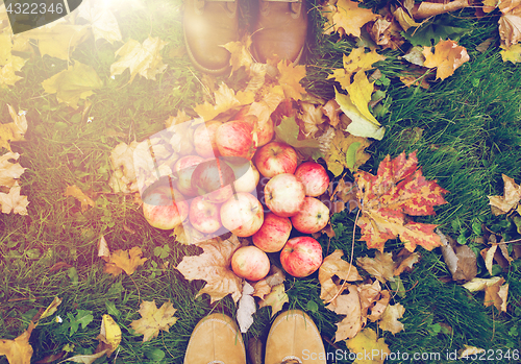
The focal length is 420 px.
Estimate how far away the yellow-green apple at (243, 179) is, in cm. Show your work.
Opposite edges: (248, 160), (248, 192)
True size ≈ 5.1 cm
Size in pixels = 192 − 160 = 32 px
Depth = focal length × true size / size in pixels = 420 × 5.1 / 32 = 66.9 cm
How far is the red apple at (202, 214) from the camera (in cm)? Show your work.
Opposite edges: (202, 196), (202, 232)
True size ≈ 5.9 cm
Size in pixels = 232 − 196 = 36 px
Depth = focal length × true size / size in pixels = 420 × 5.9 / 36 = 68.8 cm
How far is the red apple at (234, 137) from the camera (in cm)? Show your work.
Opposite edges: (214, 141), (254, 141)
True size ≈ 6.4 cm
Size in pixels = 254 − 214 = 40 px
Depth = focal length × true size / size in pixels = 420 × 6.4 / 40 = 67.2 cm
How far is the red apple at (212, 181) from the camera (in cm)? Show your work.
Opposite edges: (215, 158), (215, 203)
True size ≈ 7.1 cm
Size in pixels = 203 − 158 = 45 px
Depth = focal length × true size / size in pixels = 420 × 7.1 / 45 = 66.3 cm
